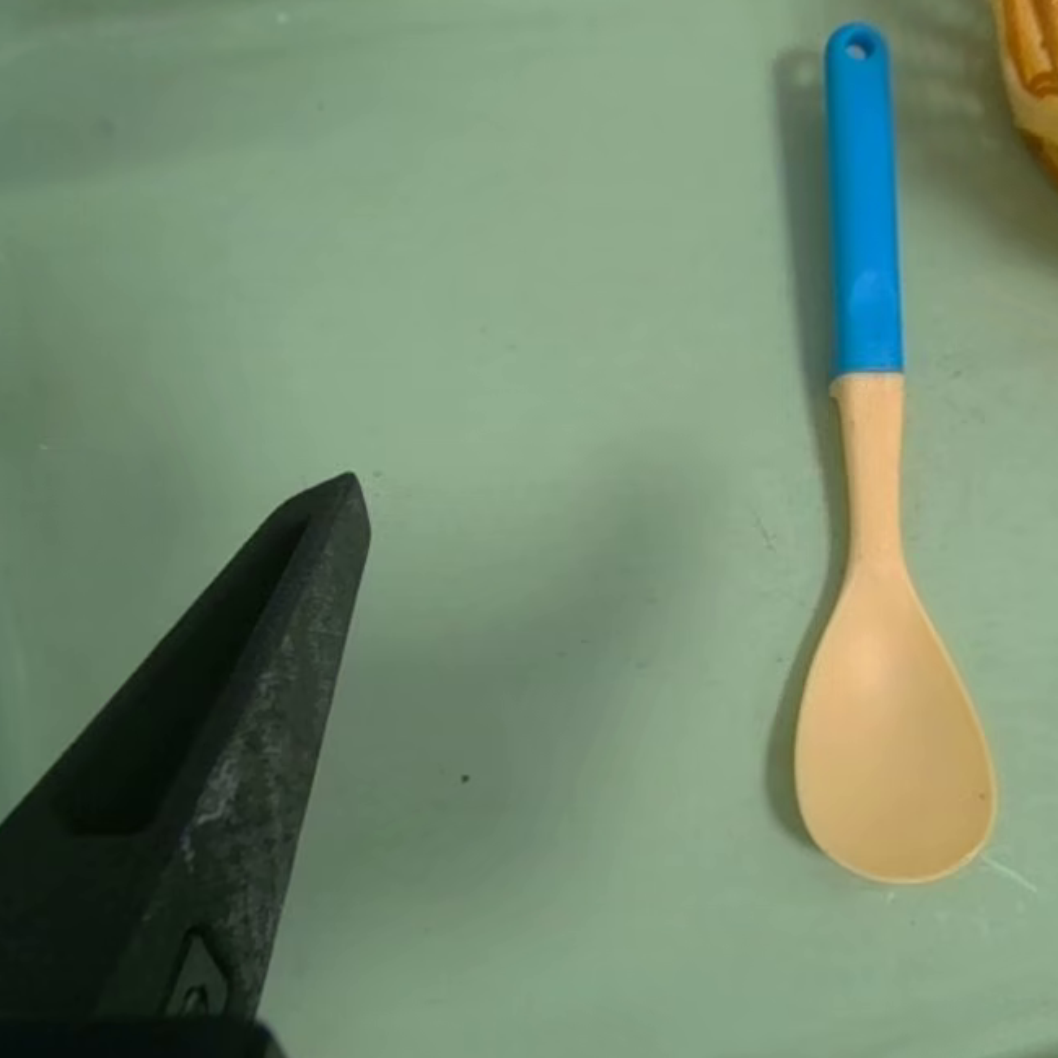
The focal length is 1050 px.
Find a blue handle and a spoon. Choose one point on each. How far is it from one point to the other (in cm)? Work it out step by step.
Blue handle: pixel (856, 54), depth: about 22.9 cm
Spoon: pixel (892, 754), depth: about 21.6 cm
Offset across the image: about 15.0 cm
Depth offset = 22.9 - 21.6 = 1.3 cm
Distance = sqrt(offset across the image^2 + depth offset^2) = sqrt(15.0^2 + 1.3^2) = 15.1 cm
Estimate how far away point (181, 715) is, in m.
0.08
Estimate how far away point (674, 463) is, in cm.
22.7
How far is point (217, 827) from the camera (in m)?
0.08
